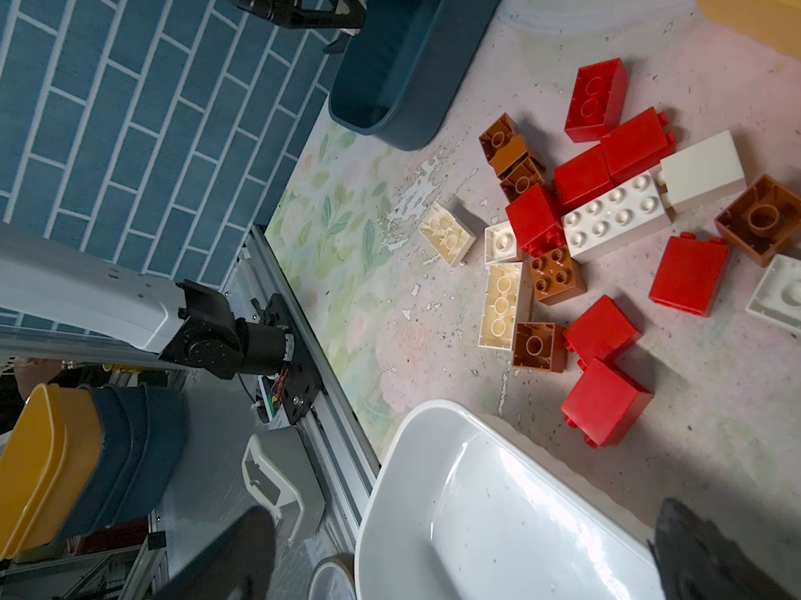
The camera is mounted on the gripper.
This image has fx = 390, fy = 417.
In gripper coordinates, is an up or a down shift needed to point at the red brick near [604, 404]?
Move the gripper down.
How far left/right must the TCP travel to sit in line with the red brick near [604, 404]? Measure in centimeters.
Looks like 8.8 cm right.
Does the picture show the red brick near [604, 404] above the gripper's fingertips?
Yes.
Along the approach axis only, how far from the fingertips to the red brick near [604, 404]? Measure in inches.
Approximately 4.6 in.
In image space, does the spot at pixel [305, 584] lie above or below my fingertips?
The spot at pixel [305, 584] appears below the fingertips in the image.
